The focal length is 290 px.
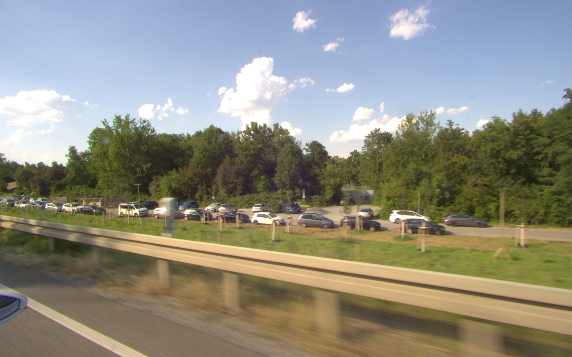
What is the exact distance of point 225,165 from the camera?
63371mm

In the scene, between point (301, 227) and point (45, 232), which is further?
point (301, 227)

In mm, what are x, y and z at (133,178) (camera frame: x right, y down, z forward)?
(-35220, -1133, 67453)

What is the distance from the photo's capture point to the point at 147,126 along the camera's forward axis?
71668 millimetres

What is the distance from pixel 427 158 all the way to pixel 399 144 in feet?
16.7

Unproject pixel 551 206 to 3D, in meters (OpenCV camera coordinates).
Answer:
(30.64, 2.55, 33.77)

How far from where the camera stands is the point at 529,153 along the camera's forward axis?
37558 millimetres

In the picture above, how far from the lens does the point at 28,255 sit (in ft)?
20.6

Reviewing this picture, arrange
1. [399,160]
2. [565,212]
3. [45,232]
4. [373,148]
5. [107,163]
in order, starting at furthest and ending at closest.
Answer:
[107,163], [373,148], [399,160], [565,212], [45,232]

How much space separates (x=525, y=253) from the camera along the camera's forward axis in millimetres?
21423

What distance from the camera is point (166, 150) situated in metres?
79.2

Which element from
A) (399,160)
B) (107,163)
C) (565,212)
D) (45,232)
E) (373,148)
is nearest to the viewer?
(45,232)

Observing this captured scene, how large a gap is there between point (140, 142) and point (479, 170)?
68.7 metres

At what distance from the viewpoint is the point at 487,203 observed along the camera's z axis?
37.4 meters

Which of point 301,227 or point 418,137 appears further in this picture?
point 418,137

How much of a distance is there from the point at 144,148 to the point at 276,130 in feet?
107

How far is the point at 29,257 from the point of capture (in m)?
6.15

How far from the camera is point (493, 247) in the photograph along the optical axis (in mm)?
25633

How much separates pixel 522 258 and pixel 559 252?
7477 mm

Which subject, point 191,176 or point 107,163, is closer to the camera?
point 191,176

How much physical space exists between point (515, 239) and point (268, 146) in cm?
5569

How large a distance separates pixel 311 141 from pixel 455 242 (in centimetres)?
4546

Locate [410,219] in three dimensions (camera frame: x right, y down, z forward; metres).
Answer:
(13.87, 3.79, 32.62)
